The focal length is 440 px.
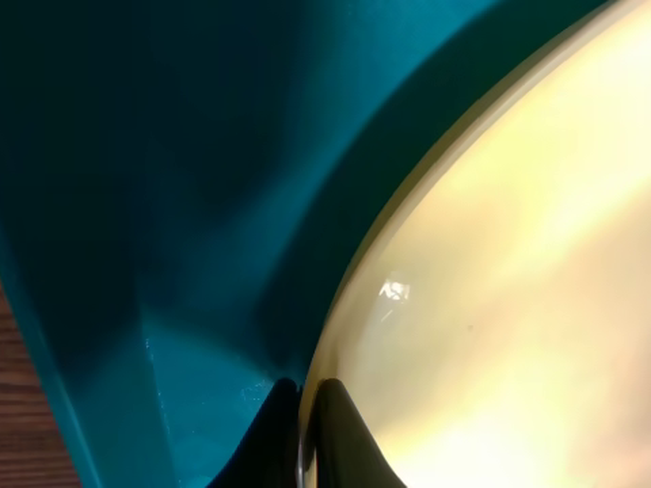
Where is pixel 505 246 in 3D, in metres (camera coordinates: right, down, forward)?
(0.035, 0.000, 0.088)

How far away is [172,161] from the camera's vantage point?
0.241 ft

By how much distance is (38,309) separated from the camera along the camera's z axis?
8.3cm

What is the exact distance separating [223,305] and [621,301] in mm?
88

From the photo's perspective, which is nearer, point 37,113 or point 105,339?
point 37,113

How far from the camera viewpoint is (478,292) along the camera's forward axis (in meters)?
0.092

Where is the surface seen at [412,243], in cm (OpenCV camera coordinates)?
(1.6, 0.0, 8.4)

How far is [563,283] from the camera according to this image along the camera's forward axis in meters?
0.096

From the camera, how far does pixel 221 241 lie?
82 millimetres

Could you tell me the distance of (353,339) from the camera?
9.3cm

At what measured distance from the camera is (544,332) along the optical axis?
0.102 m

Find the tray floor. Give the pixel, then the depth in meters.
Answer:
(143, 161), 0.073 meters

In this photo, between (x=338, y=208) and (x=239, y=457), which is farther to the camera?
(x=338, y=208)

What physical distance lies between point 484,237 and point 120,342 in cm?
7.7

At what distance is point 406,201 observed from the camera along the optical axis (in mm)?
81

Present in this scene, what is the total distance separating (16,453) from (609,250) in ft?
0.487

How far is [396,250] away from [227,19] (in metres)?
0.049
